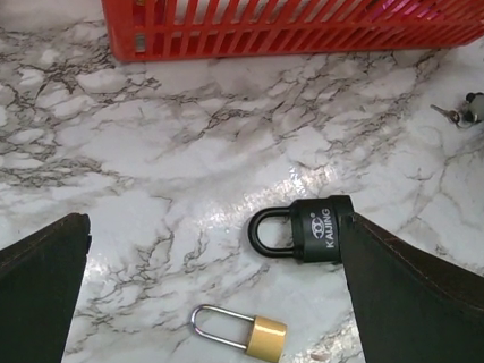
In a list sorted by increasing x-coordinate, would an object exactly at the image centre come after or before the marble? after
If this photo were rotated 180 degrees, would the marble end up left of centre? no
